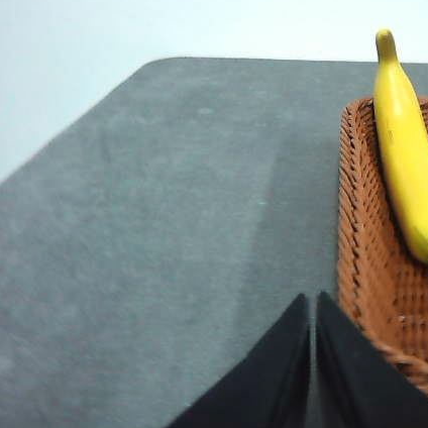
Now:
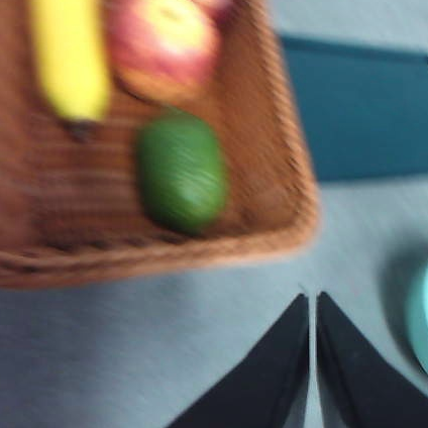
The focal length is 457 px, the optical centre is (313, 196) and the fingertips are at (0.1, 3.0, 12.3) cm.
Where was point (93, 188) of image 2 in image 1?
out of view
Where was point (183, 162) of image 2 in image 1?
out of view
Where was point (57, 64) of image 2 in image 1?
[417, 208]
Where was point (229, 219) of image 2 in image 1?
out of view
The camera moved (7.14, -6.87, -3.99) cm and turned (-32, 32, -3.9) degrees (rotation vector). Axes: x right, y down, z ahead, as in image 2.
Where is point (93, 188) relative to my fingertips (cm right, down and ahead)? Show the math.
Match in image 1: out of view, so can't triangulate
Depth ≈ 29.9 cm
Right of the camera = (x − centre x) × depth / focal length = (93 − 313) × 29.9 / 457 = -14.4 cm
Down from the camera = (y − centre y) × depth / focal length = (188 − 196) × 29.9 / 457 = -0.5 cm
From the fingertips = (right, down, depth) − fingertips = (-14.4, -0.5, 29.9) − (0.1, 3.0, 12.3) = (-14.5, -3.5, 17.6) cm
Would the fingertips close on that exact spot? no
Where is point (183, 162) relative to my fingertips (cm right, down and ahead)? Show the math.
Match in image 1: out of view, so can't triangulate
Depth ≈ 27.5 cm
Right of the camera = (x − centre x) × depth / focal length = (183 − 313) × 27.5 / 457 = -7.8 cm
Down from the camera = (y − centre y) × depth / focal length = (162 − 196) × 27.5 / 457 = -2.0 cm
From the fingertips = (right, down, depth) − fingertips = (-7.8, -2.0, 27.5) − (0.1, 3.0, 12.3) = (-7.9, -5.0, 15.2) cm
Would the fingertips close on that exact spot? no
